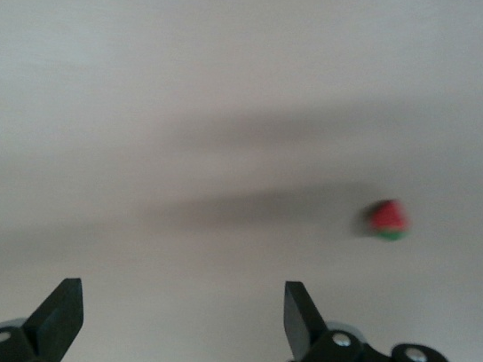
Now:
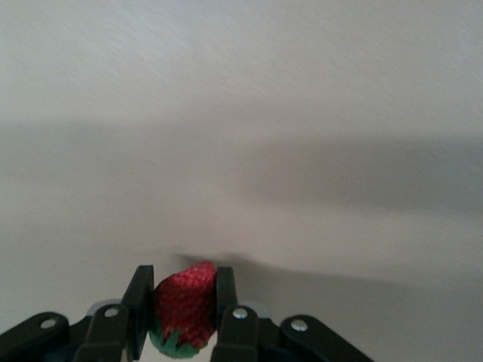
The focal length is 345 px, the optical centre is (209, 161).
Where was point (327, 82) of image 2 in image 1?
[381, 106]
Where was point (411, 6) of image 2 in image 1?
[413, 70]
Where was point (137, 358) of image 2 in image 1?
on the gripper
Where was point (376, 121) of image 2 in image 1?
[403, 120]
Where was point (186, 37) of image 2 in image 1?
[314, 92]
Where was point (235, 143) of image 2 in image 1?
[341, 140]
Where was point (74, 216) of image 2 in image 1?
[252, 196]
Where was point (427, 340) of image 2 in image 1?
[430, 213]
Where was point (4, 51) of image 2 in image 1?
[205, 109]
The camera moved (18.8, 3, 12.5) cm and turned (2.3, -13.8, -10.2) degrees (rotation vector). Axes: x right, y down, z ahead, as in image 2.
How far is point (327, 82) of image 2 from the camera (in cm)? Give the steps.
In image 1: (381, 106)
Lens distortion: small
Without the rotation = (381, 106) rotated by (-2.3, 13.8, 10.2) degrees = (508, 157)
Disparity in x = 508 - 327 = 181 px
Pixels from centre = 508 - 209 = 299 px
Depth = (focal length · move right - pixels from centre · move ahead) / disparity = (345 · 18.8 - 299 · 12.5) / 181 = (6486 - 3737.5) / 181 = 2748.5 / 181 = 15.2 cm
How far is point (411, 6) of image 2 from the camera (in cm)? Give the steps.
In image 1: (413, 70)
Lens distortion: small
Without the rotation = (413, 70) rotated by (-2.3, 13.8, 10.2) degrees = (560, 121)
Disparity in x = 560 - 411 = 149 px
Pixels from centre = 560 - 209 = 351 px
Depth = (focal length · move right - pixels from centre · move ahead) / disparity = (345 · 18.8 - 351 · 12.5) / 149 = (6486 - 4387.5) / 149 = 2098.5 / 149 = 14.1 cm
